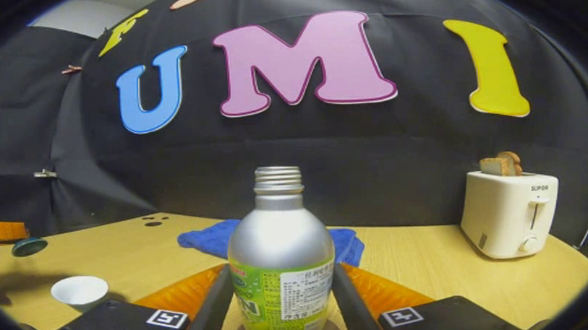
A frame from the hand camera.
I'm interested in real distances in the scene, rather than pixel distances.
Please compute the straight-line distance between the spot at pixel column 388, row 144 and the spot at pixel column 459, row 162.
167 millimeters.
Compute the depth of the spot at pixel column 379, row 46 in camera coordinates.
387 millimeters.
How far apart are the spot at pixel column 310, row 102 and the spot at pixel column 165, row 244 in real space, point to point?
484 millimeters.
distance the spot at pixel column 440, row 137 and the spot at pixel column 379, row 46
238 millimeters.
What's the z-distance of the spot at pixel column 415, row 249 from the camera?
350 millimeters.
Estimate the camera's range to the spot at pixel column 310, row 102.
445 millimeters.
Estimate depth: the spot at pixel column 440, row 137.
396 millimeters.
